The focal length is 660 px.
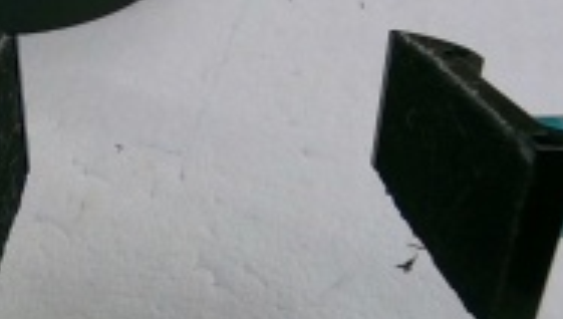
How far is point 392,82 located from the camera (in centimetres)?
10.9

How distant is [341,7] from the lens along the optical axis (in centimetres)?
24.0

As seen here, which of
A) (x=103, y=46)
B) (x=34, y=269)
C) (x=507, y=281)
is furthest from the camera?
(x=103, y=46)

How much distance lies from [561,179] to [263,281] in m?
0.10

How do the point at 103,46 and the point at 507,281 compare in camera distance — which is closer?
the point at 507,281

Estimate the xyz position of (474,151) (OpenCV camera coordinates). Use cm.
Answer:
(2.4, -0.1, 8.9)

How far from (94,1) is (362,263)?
120 millimetres

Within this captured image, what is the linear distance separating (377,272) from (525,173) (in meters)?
0.10

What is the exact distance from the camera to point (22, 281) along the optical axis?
0.16 metres

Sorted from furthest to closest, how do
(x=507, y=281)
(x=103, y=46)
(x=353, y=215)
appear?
(x=103, y=46) → (x=353, y=215) → (x=507, y=281)

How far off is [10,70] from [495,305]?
73mm

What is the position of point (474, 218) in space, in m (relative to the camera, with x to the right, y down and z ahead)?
(0.024, 0.007, 0.090)

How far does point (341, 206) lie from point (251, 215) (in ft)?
0.08

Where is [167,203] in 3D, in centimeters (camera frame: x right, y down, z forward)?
(-3.2, 1.2, 18.0)

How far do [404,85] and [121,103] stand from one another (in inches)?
4.55

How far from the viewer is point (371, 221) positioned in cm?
18.7

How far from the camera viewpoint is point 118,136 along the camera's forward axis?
19.1 cm

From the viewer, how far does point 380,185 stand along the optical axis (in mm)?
195

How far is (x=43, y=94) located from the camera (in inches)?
7.74

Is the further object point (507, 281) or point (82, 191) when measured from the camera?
point (82, 191)

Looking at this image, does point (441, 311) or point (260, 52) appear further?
point (260, 52)

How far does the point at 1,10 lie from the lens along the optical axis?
20.1 cm

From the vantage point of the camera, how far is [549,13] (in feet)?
0.83
